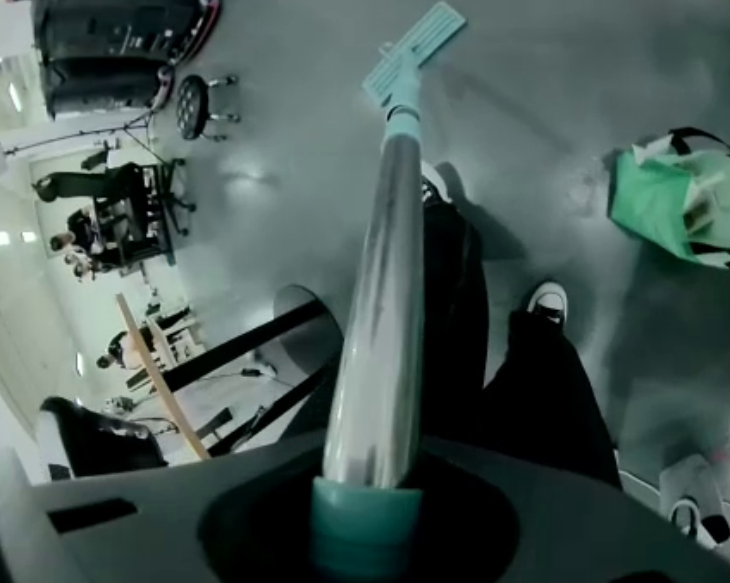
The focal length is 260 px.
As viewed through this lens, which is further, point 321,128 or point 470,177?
point 321,128

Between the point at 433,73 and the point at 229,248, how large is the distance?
1509mm

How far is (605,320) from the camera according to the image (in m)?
0.518

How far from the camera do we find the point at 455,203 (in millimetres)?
684

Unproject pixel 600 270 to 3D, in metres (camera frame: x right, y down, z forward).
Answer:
(0.574, -0.053, 0.502)

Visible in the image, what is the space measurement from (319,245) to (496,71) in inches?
33.56

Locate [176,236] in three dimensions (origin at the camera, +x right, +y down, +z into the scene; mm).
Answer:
(-1901, -561, 2276)

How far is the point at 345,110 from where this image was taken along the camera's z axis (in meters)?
0.783

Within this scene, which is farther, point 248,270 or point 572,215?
point 248,270

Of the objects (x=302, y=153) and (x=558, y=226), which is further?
(x=302, y=153)

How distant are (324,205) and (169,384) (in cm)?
84.2

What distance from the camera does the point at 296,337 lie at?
4.606ft

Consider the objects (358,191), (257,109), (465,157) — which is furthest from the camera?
(257,109)

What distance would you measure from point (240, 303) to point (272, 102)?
131.0 cm

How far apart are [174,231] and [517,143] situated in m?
2.847

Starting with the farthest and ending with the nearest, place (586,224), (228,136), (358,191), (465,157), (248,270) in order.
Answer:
(248,270)
(228,136)
(358,191)
(465,157)
(586,224)

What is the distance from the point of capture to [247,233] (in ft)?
4.589

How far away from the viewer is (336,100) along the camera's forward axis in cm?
78.5

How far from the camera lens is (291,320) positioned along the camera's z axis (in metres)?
1.105

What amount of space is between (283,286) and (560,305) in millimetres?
1209

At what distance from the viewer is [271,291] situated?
1.434 meters

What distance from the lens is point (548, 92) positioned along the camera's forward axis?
0.444m

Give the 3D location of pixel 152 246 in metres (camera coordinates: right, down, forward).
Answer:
(-2.347, -0.502, 2.401)
